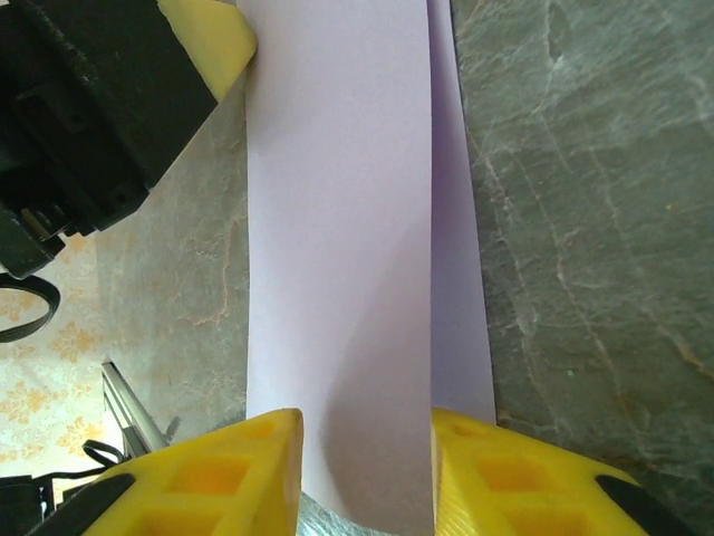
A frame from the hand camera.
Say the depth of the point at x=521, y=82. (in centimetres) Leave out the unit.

8.0

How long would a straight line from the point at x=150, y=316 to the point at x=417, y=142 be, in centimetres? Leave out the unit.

31.9

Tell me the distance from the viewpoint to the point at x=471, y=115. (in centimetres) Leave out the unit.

8.9

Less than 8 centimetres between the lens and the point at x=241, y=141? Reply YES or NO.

NO.

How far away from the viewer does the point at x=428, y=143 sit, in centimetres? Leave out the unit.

9.9

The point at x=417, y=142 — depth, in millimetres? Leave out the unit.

102

